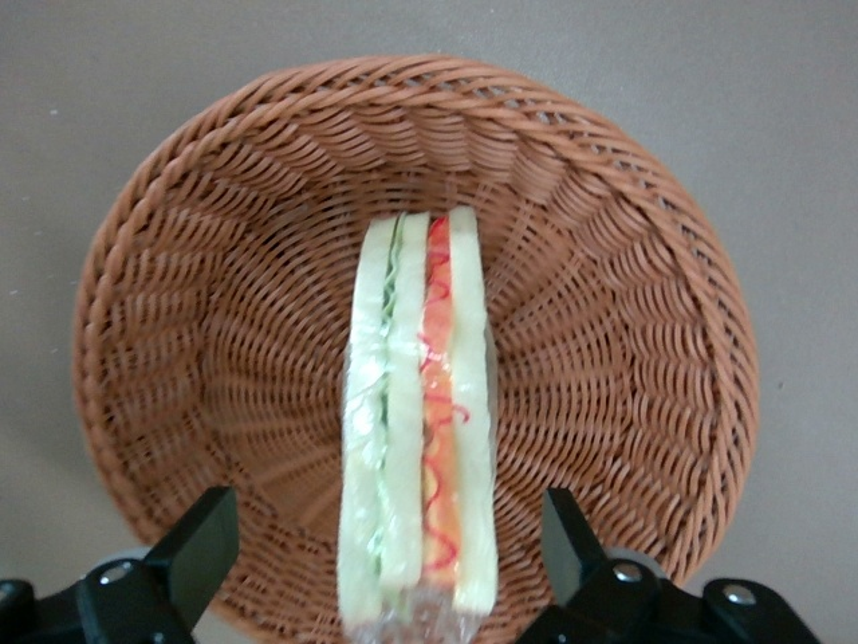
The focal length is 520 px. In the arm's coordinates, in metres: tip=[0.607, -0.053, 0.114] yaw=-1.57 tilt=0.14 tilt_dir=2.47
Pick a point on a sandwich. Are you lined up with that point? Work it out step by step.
Sandwich: at (418, 430)
Going straight down, the gripper lands at: (394, 495)
Error right in the image ≈ 0.006 m
Error up in the image ≈ 0.016 m
Image right, in the arm's axes = (cos(yaw), sin(yaw)) = (cos(-1.57), sin(-1.57)) = (0.001, -1.000)
Image up, in the arm's axes = (-sin(yaw), cos(yaw)) = (1.000, 0.001)
Move = error right × image right + error up × image up = 0.006 × (0.001, -1.000) + 0.016 × (1.000, 0.001) = (0.016, -0.006) m
Goal = tip + move = (0.607, -0.053) + (0.016, -0.006) = (0.623, -0.059) m
Distance to move = √(0.016² + (-0.006)²) = 0.017 m
Lined up (within 0.02 m)? 0.017 < 0.02, so yes
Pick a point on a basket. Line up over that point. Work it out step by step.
Basket: at (201, 269)
Going straight down, the gripper lands at: (394, 495)
Error right in the image ≈ -0.106 m
Error up in the image ≈ 0.055 m
Image right, in the arm's axes = (cos(yaw), sin(yaw)) = (cos(-1.57), sin(-1.57)) = (0.001, -1.000)
Image up, in the arm's axes = (-sin(yaw), cos(yaw)) = (1.000, 0.001)
Move = error right × image right + error up × image up = -0.106 × (0.001, -1.000) + 0.055 × (1.000, 0.001) = (0.055, 0.106) m
Goal = tip + move = (0.607, -0.053) + (0.055, 0.106) = (0.662, 0.053) m
Distance to move = √(0.055² + 0.106²) = 0.119 m
Already lined up (within 0.02 m)? 0.119 ≥ 0.02, so no
